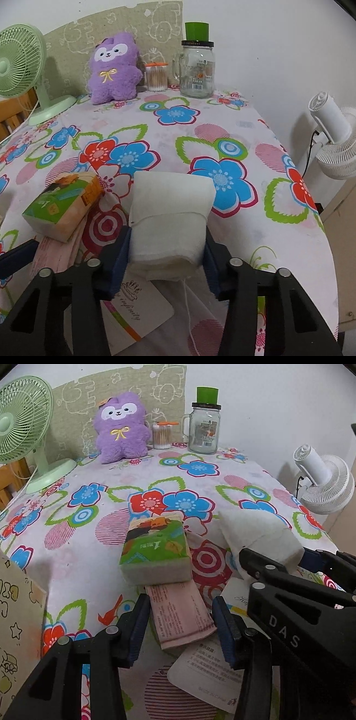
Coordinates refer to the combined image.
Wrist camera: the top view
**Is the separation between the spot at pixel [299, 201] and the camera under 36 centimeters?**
yes

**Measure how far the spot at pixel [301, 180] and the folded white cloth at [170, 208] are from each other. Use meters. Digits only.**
0.190

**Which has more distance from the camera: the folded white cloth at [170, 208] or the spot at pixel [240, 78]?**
spot at pixel [240, 78]

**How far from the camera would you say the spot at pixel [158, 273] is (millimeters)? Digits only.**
95

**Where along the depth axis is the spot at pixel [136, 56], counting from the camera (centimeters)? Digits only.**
33.8

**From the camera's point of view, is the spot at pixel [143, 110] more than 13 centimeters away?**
yes

